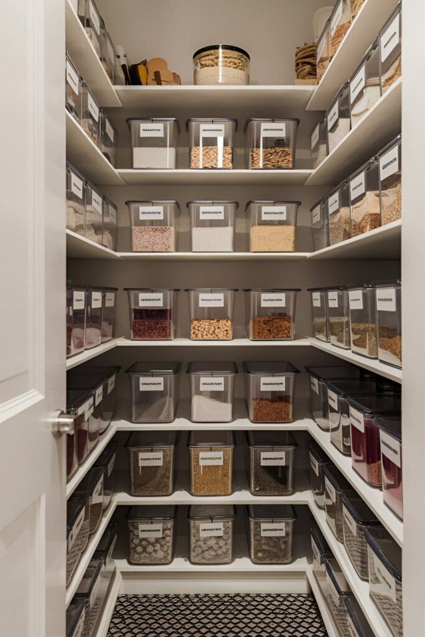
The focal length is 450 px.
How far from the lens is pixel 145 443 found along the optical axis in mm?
2223

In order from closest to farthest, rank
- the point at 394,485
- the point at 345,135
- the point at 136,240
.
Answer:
1. the point at 394,485
2. the point at 345,135
3. the point at 136,240

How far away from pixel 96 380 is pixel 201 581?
1.13 metres

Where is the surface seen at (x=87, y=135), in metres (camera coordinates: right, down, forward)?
(-0.45, -0.66, 1.63)

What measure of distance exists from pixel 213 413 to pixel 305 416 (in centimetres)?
48

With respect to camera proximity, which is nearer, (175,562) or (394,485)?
(394,485)

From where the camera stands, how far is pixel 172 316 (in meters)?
2.11

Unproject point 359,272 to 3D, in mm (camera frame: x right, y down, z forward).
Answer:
(765, -241, 2365)

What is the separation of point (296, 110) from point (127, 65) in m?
0.88

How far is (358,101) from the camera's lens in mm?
1529

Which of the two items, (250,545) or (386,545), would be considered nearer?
(386,545)

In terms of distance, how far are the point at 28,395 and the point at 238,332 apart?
159 centimetres

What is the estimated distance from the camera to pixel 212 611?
6.78 feet

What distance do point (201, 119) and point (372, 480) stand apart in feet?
5.35

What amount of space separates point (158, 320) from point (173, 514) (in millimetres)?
926

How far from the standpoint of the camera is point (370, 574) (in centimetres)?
139

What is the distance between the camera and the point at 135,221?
208 cm

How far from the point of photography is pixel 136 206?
2.07 m

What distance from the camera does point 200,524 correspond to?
6.98 ft

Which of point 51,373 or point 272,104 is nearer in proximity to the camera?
point 51,373

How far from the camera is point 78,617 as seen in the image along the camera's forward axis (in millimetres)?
1475

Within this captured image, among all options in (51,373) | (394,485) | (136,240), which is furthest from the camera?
(136,240)

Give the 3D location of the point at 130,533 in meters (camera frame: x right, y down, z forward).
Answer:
(-0.39, 1.02, 2.16)
